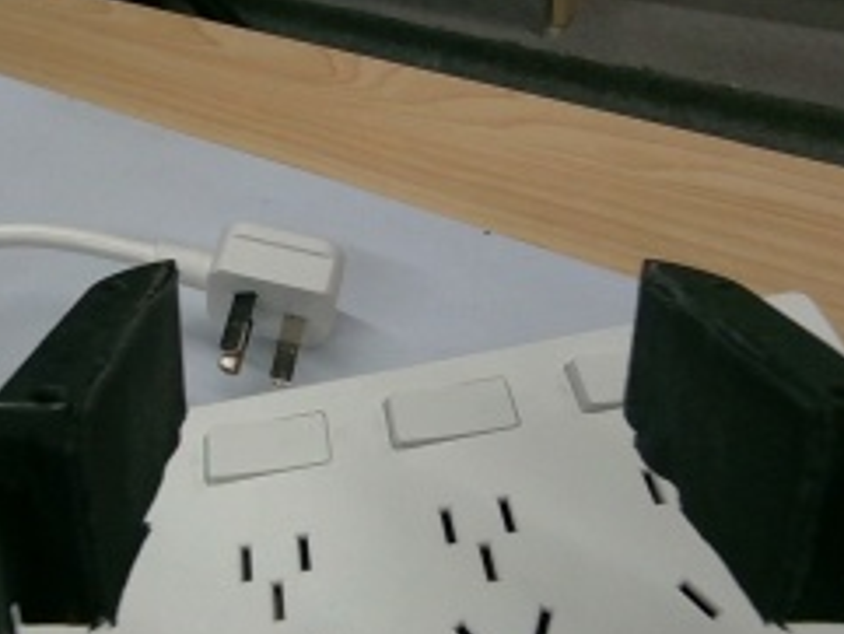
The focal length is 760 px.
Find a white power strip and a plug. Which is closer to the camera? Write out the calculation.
White power strip: pixel (422, 530), depth ≈ 16.0 cm
Plug: pixel (278, 267), depth ≈ 20.2 cm
Depths: 16.0 < 20.2
Closer to the camera: white power strip
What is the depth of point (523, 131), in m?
0.309
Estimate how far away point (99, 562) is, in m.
0.070
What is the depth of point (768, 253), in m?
0.251
